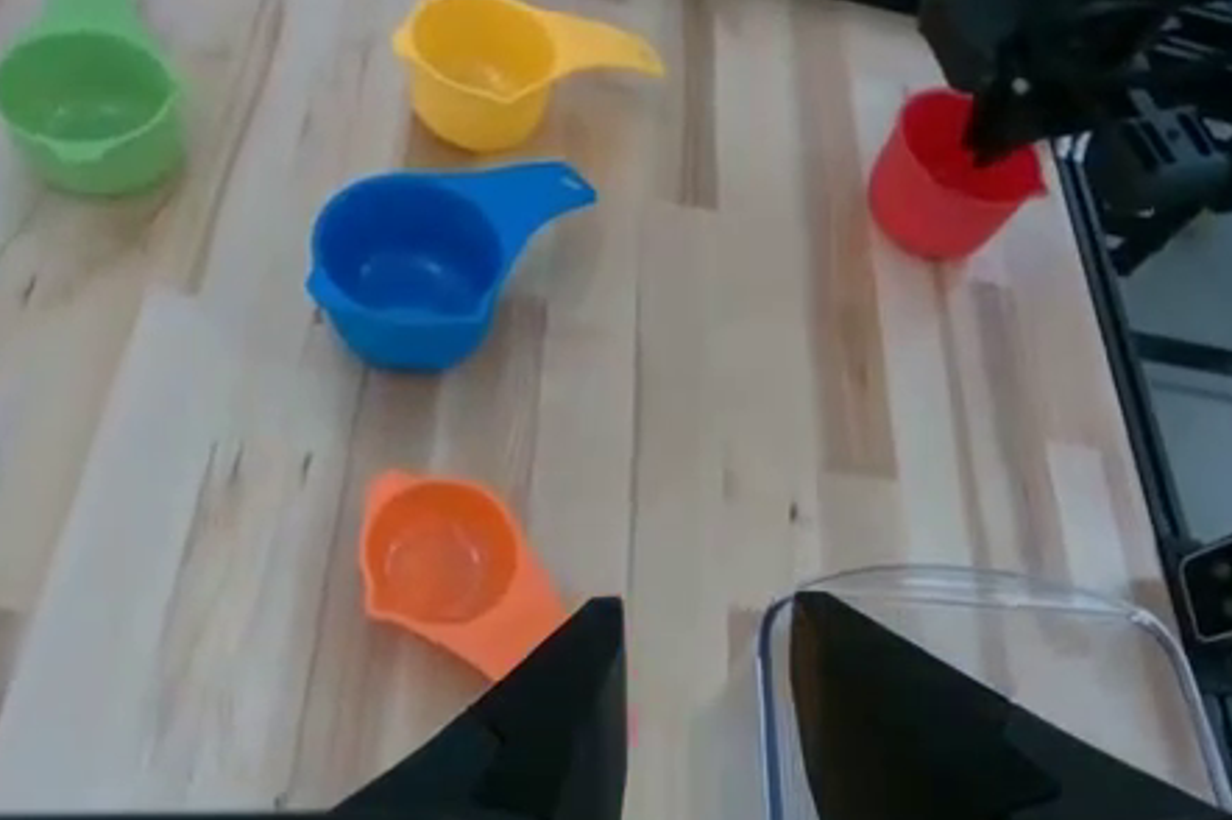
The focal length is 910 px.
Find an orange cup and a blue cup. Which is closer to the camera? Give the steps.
Orange cup: at (458, 584), depth: about 35.1 cm
Blue cup: at (422, 232), depth: about 41.1 cm
Comparison: 35.1 < 41.1
Closer: orange cup
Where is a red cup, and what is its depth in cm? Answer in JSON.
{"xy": [946, 199], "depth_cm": 46.9}
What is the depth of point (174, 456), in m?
0.360
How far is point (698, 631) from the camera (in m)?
0.378
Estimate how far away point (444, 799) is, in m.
0.060
